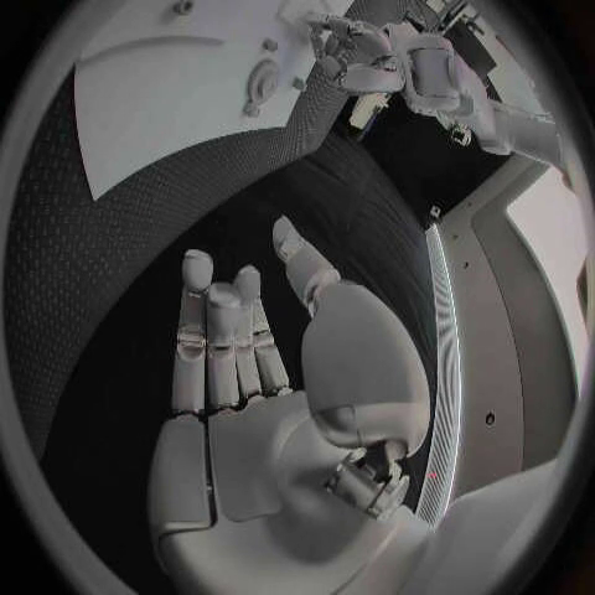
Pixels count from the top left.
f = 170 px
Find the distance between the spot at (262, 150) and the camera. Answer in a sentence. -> From where the picture was taken, the spot at (262, 150) is about 32 centimeters away.
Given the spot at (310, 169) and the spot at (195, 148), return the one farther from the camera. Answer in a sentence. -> Measured from the camera, the farther of the spot at (310, 169) and the spot at (195, 148) is the spot at (310, 169).
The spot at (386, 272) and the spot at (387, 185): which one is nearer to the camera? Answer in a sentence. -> Between the spot at (386, 272) and the spot at (387, 185), the one closer to the camera is the spot at (386, 272).
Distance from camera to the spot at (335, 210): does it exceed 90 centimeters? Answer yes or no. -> Yes
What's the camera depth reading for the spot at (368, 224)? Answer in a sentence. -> Looking through the camera, the spot at (368, 224) is about 134 centimeters away.
